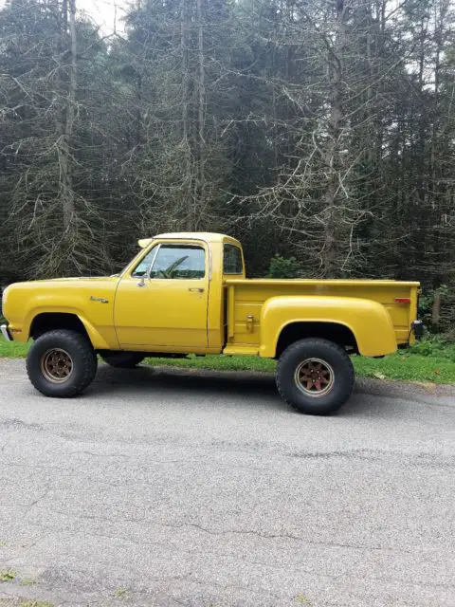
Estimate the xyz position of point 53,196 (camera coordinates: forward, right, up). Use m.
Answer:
(16.89, -6.16, 3.78)

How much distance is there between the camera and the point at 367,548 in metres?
2.77

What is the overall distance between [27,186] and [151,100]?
19.1ft

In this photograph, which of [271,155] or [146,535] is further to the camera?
[271,155]

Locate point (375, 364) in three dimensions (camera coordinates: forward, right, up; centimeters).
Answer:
(810, 252, -104)

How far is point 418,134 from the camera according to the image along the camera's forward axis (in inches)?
723

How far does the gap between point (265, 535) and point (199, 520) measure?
45 cm

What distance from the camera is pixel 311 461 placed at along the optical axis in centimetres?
404

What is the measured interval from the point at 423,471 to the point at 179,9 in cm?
1714

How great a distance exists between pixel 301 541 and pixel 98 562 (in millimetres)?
1173

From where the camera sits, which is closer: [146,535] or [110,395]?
[146,535]

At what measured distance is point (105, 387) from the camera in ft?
21.7

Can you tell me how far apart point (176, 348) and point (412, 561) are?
3829 millimetres

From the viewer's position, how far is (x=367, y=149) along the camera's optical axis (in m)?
13.1

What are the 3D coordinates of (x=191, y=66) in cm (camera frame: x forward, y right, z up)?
(1588, -121, 787)

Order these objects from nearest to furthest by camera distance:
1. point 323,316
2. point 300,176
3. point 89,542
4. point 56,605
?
point 56,605
point 89,542
point 323,316
point 300,176

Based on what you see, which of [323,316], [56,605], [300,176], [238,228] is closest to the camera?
[56,605]

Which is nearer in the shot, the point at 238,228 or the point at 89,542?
the point at 89,542

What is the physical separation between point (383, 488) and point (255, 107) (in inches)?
790

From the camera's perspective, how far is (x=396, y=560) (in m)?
2.66

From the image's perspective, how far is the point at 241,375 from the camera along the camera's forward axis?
7.50m

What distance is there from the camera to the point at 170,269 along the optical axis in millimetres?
6031

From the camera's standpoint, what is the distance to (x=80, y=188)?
17.9 meters
